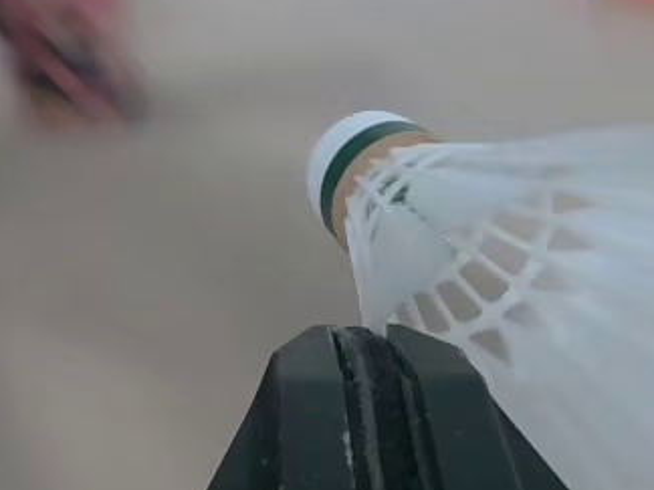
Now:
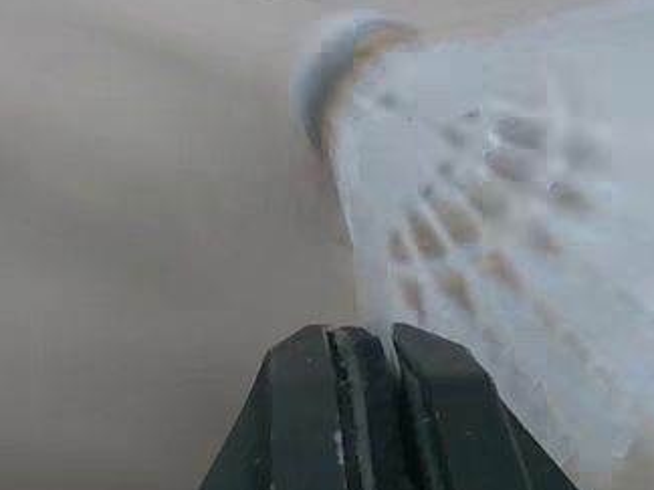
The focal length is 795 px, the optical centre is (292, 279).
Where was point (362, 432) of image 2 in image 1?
on the gripper
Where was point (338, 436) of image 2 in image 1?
on the gripper
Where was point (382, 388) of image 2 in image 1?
on the gripper
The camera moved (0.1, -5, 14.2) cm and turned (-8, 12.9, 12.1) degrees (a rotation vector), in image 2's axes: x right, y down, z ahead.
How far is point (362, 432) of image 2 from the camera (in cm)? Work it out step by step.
In image 1: it moves with the camera, so can't triangulate
Depth by eye ≈ 7.0 cm
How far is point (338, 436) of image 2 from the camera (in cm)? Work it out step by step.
In image 1: it moves with the camera, so can't triangulate
Depth by eye ≈ 6.8 cm
